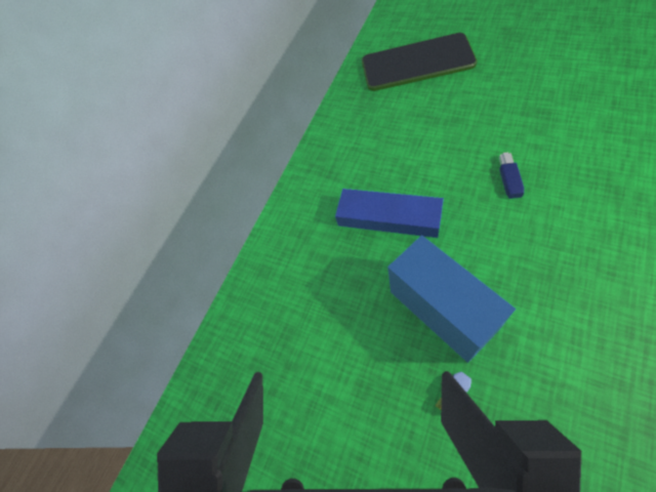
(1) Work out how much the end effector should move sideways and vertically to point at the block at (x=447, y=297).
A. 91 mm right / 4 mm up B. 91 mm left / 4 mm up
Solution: A
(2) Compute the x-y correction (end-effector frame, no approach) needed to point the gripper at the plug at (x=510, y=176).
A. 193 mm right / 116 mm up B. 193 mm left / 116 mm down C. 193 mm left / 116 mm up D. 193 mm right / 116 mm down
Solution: A
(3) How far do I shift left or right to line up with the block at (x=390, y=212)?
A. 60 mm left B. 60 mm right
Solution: B
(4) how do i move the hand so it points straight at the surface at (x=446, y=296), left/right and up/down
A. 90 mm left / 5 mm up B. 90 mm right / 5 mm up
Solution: B
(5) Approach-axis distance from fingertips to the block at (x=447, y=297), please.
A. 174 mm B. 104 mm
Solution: A
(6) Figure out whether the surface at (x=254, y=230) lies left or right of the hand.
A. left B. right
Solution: A
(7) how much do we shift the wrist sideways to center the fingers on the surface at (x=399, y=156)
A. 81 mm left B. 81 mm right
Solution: B
